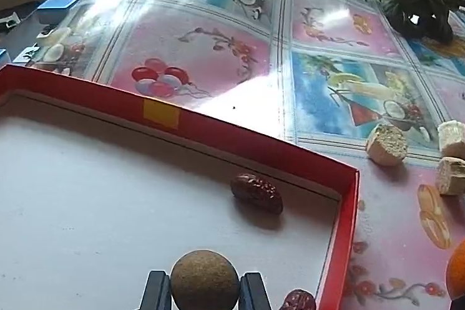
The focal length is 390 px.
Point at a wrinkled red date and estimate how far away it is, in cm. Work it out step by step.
Pixel: (256, 194)
Endpoints: (230, 183), (282, 202)
Span in pixels = sqrt((282 - 230)^2 + (202 - 183)^2) = 55 px
Actual span ≈ 3.1 cm
Distance = focal length * actual span / span in pixels = 390 * 3.1 / 55 = 22.0 cm
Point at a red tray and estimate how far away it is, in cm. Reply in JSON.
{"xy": [345, 224], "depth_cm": 19.5}
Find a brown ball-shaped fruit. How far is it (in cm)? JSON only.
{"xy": [205, 286], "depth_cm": 11.3}
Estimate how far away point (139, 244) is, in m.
0.199
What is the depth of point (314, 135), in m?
0.273
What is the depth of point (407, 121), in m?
0.287
